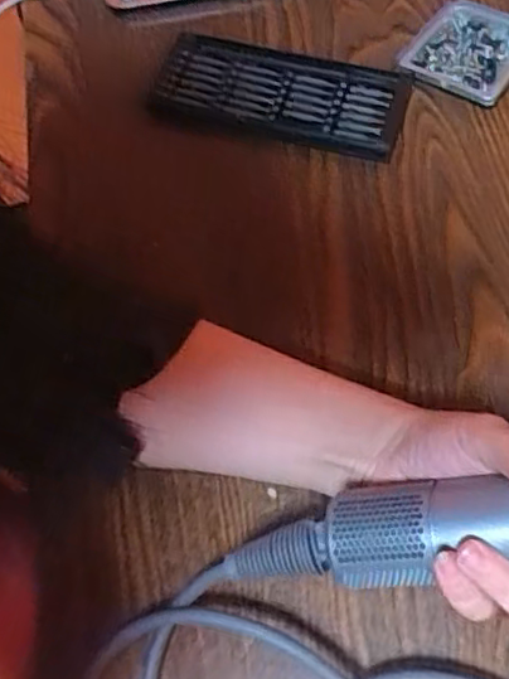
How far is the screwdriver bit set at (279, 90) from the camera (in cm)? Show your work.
Edge pixels: (157, 74), (403, 120)
Real size: about 16.0 cm
Apparent size = sqrt((403 - 157)^2 + (120 - 74)^2) = 250 px
Focal length: about 770 px
Distance from the camera = focal length * real size / apparent size = 770 * 16.0 / 250 = 49.3 cm
